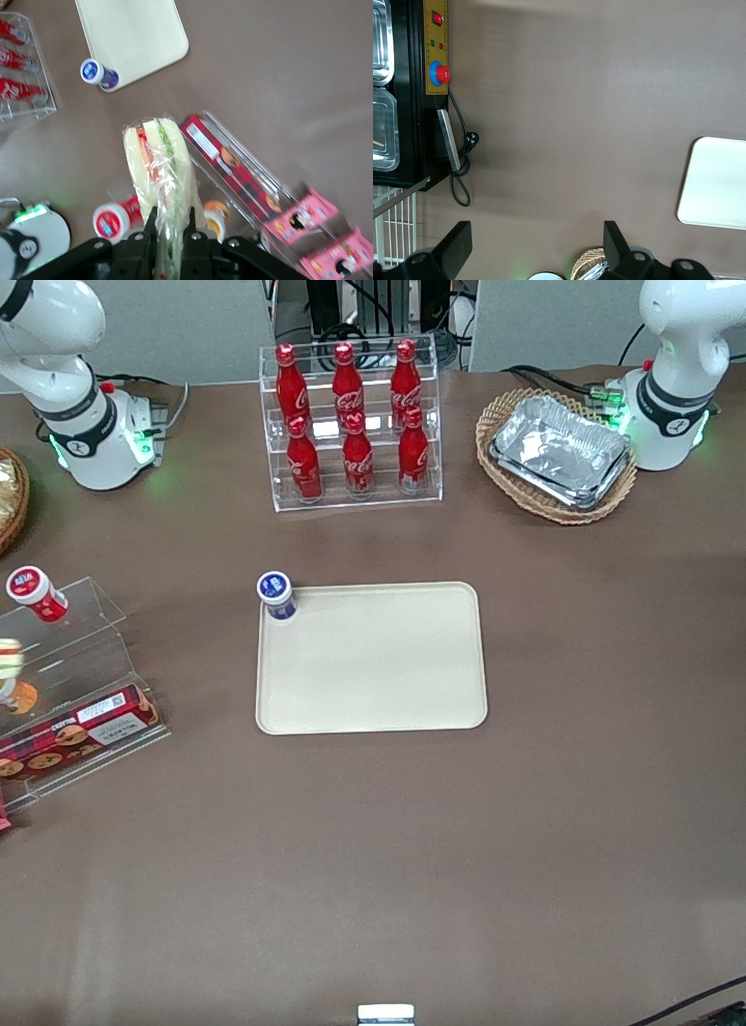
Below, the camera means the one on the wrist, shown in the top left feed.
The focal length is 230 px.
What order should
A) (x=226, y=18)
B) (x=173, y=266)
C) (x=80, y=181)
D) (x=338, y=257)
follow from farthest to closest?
(x=80, y=181) > (x=226, y=18) > (x=338, y=257) > (x=173, y=266)

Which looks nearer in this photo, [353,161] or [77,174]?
[353,161]

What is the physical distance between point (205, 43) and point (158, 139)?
41.3 centimetres

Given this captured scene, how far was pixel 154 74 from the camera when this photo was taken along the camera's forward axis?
0.574m

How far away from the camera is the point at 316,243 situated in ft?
1.518

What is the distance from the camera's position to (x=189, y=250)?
0.315ft

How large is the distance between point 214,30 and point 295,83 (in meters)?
0.224

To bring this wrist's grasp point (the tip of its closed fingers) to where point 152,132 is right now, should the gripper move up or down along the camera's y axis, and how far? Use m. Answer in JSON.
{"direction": "up", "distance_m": 0.060}

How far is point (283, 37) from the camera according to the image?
1.599 ft

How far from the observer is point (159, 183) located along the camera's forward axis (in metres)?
0.169

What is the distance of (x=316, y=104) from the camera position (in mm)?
469

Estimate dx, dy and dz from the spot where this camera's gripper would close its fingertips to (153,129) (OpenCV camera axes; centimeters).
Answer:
(-2.3, -6.4, 5.4)

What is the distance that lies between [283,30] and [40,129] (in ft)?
2.373

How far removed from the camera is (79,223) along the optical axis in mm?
639

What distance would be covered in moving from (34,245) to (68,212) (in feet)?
0.376

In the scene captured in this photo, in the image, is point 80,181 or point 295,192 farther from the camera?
point 80,181

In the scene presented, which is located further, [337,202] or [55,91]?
[55,91]

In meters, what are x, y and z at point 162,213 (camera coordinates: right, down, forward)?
(-0.018, 0.050, 0.152)

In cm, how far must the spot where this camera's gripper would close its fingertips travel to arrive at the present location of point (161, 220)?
1.1

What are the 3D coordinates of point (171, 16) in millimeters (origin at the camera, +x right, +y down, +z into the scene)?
(-45, -311, 560)

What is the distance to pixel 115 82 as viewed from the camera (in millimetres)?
592

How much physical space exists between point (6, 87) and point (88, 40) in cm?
23.9

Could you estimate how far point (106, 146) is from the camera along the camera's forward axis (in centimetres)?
61.4

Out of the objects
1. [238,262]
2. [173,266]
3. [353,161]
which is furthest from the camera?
[353,161]

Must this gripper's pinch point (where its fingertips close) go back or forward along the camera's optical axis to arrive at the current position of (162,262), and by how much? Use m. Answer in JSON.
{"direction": "back", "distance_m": 0.026}

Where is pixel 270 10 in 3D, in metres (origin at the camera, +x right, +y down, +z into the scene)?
(0.180, -0.290, 0.496)

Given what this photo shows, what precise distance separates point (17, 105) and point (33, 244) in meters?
0.381
